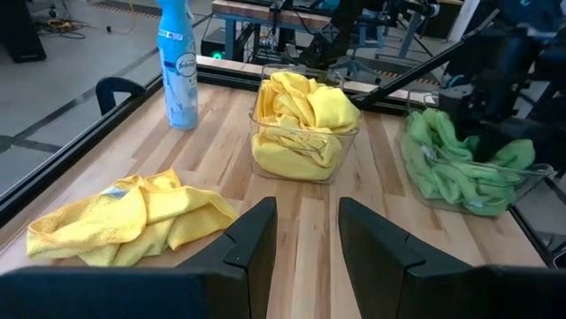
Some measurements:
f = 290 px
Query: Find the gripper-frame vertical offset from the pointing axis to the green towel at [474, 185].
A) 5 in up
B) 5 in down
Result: B
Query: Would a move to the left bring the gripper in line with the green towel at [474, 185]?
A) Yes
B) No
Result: B
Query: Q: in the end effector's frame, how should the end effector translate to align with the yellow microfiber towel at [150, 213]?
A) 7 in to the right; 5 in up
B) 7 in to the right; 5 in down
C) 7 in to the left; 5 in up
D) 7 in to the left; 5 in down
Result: D
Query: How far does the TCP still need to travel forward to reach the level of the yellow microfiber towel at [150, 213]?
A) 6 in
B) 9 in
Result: B
